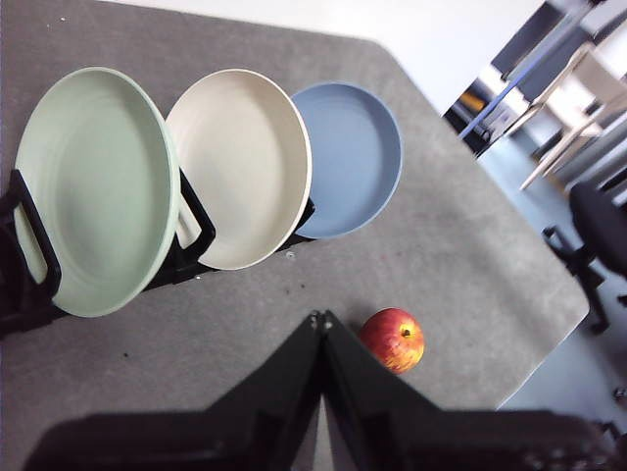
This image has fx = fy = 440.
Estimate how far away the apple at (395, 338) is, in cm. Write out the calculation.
Actual size ≈ 7.2 cm
Edge pixels: (372, 315), (419, 361)
Size in pixels = sqrt((419 - 372)^2 + (361 - 315)^2) = 66 px
Distance from the camera = focal length * actual size / size in pixels = 440 * 7.2 / 66 = 48.0 cm
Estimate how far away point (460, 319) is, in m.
0.659
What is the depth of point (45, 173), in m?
0.406
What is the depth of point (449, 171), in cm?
88.9
